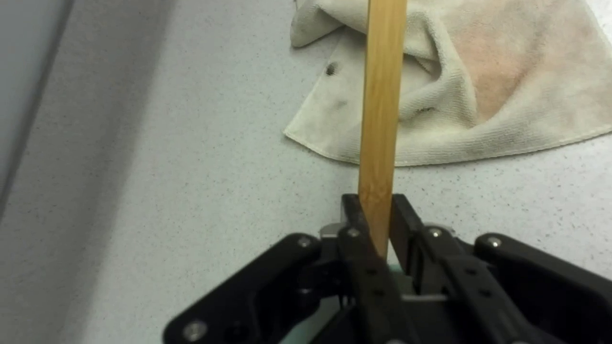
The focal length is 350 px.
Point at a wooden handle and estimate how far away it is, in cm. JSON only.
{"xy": [383, 53], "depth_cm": 15.1}
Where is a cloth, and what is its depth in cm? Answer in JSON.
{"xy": [507, 91], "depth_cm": 27.3}
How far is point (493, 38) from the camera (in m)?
0.289
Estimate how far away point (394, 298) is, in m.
0.087
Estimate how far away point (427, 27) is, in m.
0.283
